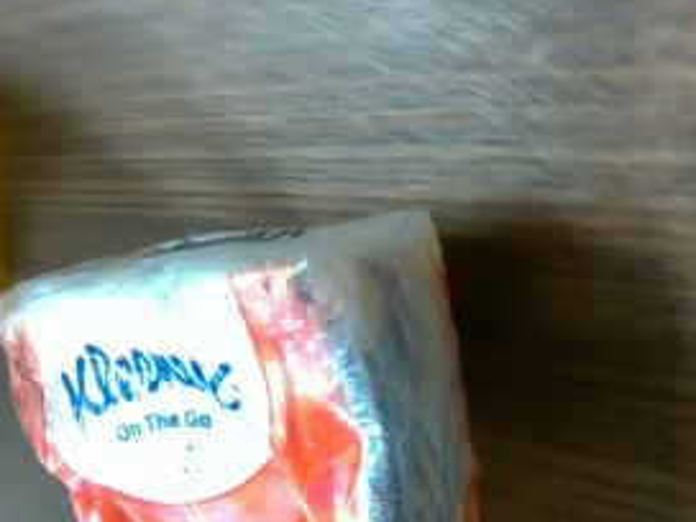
The spot at [108, 159] nearer to the lens than the spot at [510, 426]?
Answer:
no
Estimate the distance from the camera to the spot at [523, 382]. (in metres) Roughly is fine. Leave out the unit.
Answer:
0.10
Is the distance from the camera to the spot at [55, 113] greater than the distance to the spot at [556, 495]?
Answer:
yes
How far off is the spot at [239, 6] from whoever took this picture in metres? Roughly is fine. Leave out the unit.
Answer:
0.11
Estimate how far from the lens the spot at [252, 195] is. (in metres) Roughly is fine. Leave out the unit.
Answer:
0.12
